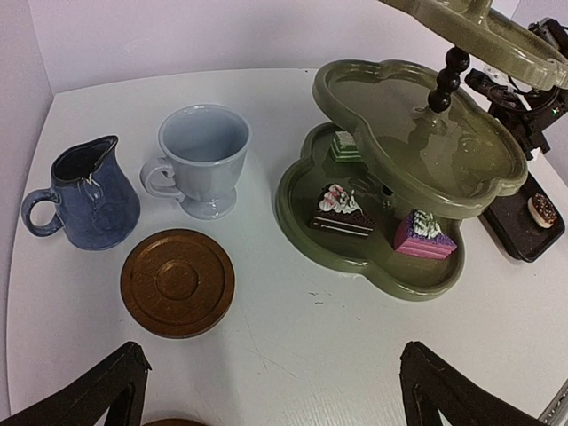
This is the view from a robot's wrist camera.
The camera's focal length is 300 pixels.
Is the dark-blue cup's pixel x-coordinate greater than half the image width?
no
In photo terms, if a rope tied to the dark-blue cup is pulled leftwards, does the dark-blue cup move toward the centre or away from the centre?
away from the centre
